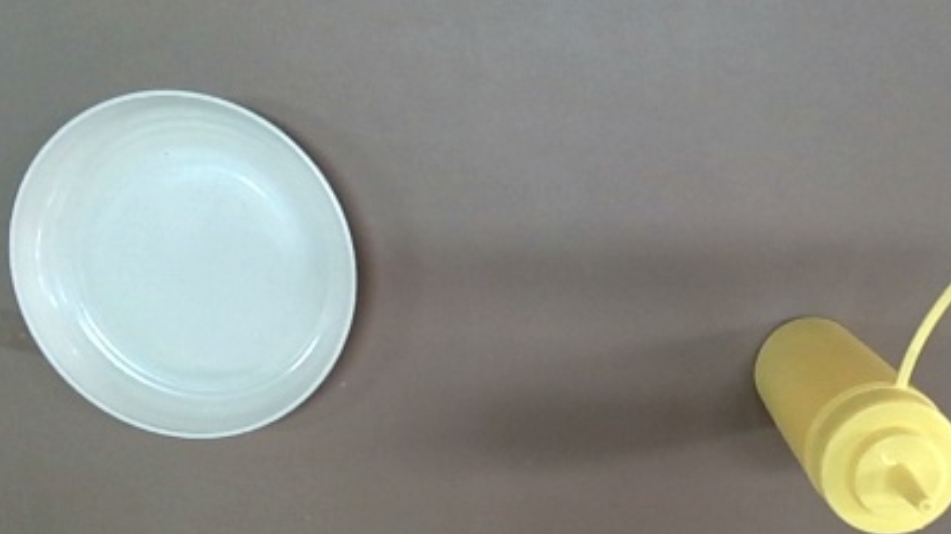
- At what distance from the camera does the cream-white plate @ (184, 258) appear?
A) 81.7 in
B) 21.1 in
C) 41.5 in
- B
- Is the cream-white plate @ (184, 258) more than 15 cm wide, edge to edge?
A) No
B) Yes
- B
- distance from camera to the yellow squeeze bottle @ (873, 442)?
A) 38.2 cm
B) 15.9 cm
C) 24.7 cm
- A
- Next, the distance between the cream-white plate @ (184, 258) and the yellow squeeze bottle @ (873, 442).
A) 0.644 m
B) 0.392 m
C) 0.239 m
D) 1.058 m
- B
